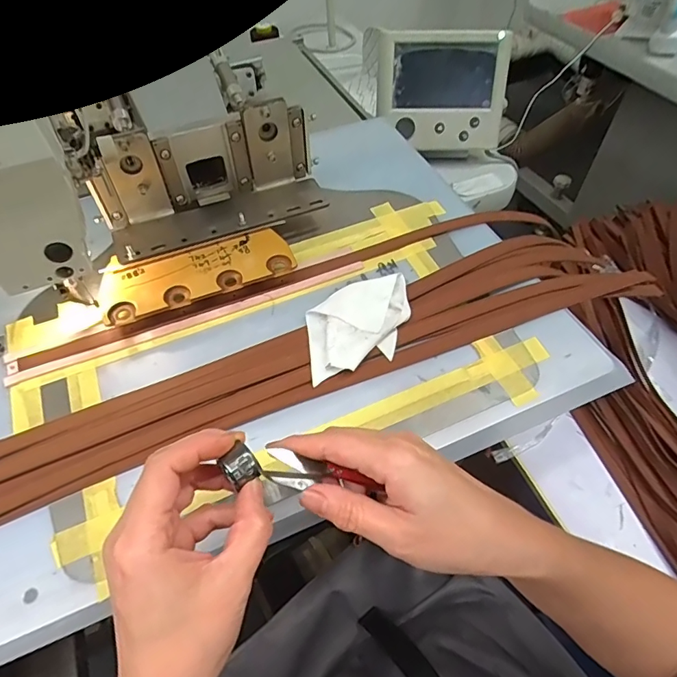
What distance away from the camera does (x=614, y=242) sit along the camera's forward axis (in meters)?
0.935

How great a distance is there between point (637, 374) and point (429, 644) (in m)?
0.585

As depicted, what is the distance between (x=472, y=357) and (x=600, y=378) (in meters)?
0.115

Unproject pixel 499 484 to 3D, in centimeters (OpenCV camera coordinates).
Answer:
(24.1, 21.8, 70.4)

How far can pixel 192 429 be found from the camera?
0.387 meters

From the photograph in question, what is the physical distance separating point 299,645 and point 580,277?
0.524m

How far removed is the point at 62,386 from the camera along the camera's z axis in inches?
16.18

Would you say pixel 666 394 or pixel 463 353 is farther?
pixel 666 394

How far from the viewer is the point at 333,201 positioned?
0.564 meters

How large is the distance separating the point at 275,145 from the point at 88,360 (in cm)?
27.6

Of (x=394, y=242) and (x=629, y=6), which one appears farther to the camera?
(x=629, y=6)

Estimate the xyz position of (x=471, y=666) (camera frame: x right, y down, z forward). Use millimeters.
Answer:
(119, 293, 422)

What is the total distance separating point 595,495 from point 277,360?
0.545m

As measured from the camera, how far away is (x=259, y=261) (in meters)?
0.460

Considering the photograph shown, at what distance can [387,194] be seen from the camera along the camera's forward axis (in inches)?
21.93

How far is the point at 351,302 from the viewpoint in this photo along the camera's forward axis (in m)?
0.437

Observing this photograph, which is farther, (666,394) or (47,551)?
(666,394)

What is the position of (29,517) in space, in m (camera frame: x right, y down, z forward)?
(-0.227, 0.131, 0.346)

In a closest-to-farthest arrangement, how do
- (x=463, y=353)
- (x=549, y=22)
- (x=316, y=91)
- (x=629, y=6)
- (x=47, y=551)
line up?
(x=47, y=551) < (x=463, y=353) < (x=316, y=91) < (x=629, y=6) < (x=549, y=22)

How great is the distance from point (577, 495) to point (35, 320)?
0.721 metres

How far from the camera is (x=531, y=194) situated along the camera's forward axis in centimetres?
174.0

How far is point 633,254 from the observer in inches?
35.77

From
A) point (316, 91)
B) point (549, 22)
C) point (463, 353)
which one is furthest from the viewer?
point (549, 22)
